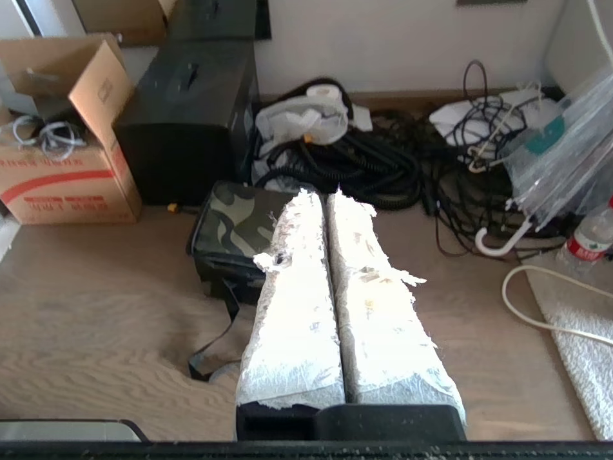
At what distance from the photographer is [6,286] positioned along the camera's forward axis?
0.90 metres

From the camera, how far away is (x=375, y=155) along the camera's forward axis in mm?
1079

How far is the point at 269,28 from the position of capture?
1.09 metres

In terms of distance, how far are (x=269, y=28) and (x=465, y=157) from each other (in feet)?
2.00

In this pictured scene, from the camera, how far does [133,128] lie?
86.3 centimetres

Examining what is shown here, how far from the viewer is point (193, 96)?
3.021ft

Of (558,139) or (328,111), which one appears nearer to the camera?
(558,139)

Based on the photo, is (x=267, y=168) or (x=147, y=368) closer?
(x=147, y=368)

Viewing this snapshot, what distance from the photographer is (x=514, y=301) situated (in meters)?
0.85

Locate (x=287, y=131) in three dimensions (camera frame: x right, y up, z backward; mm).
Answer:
(-52, 254, -1075)

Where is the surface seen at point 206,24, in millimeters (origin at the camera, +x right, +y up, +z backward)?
(-285, 583, -1165)

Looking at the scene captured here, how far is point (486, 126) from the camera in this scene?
43.29 inches

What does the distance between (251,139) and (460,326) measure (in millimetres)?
656

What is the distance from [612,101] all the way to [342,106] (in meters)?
0.63

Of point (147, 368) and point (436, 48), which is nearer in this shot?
point (147, 368)

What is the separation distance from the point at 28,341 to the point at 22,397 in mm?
118

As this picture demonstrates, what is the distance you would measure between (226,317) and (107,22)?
0.87 meters

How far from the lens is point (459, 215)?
3.264ft

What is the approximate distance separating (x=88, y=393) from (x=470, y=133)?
3.465 ft

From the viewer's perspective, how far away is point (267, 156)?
3.533 feet

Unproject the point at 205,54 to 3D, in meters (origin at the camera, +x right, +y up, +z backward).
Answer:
(-0.259, 0.448, -1.051)
